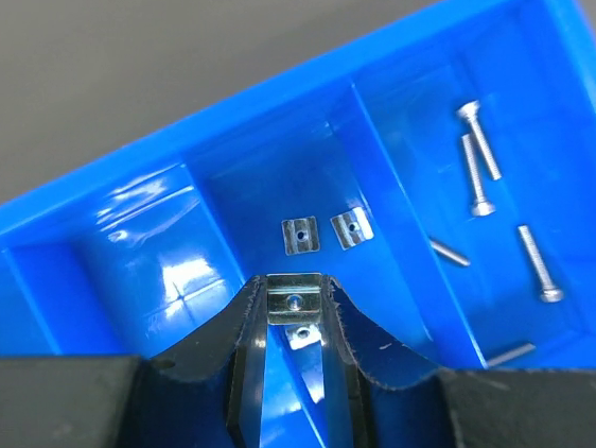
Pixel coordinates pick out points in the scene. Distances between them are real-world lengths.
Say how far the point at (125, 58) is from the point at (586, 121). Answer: approx. 9.2 inches
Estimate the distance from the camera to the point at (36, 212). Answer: approx. 5.8 inches
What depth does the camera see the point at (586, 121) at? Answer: approx. 7.1 inches
